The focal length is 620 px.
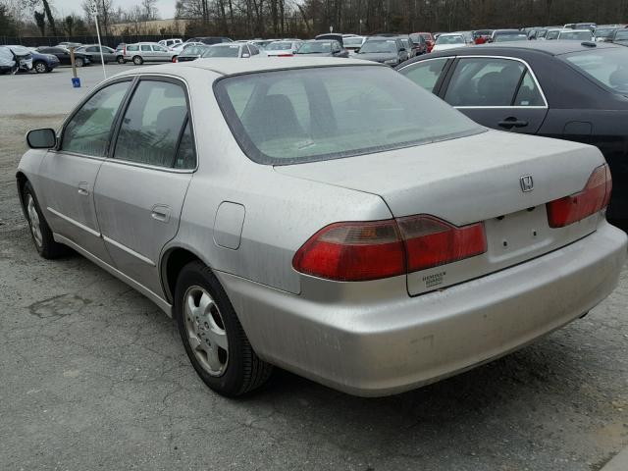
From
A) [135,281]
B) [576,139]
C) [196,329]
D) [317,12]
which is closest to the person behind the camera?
[196,329]

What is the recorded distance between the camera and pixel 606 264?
2836mm

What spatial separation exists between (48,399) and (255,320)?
1317 millimetres

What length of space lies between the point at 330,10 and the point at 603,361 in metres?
69.6

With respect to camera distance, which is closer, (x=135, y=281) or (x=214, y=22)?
(x=135, y=281)

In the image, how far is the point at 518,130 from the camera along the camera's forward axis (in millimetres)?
5219

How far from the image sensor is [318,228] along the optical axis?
7.48 feet

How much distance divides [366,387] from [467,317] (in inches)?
17.9

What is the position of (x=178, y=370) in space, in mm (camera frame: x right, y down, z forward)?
(-742, 736, 3377)

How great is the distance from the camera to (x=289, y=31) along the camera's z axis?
67.5 meters

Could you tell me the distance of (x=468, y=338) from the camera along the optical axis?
91.3 inches

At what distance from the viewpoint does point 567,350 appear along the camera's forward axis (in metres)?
3.37

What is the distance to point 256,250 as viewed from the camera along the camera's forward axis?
246 cm

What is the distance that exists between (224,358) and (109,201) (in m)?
1.28

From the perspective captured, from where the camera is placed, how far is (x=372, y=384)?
225cm

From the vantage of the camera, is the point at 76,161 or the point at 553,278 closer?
the point at 553,278

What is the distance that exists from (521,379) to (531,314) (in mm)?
741

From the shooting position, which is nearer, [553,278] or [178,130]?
[553,278]

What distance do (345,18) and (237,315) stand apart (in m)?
71.5

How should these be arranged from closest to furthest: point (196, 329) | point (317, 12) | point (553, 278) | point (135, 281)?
point (553, 278) < point (196, 329) < point (135, 281) < point (317, 12)

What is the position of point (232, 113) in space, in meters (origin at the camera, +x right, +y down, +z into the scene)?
(-0.39, -0.59, 2.96)

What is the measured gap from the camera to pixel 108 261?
4.01 metres

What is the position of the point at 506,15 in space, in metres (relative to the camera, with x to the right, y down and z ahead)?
(19.45, -22.22, 62.44)
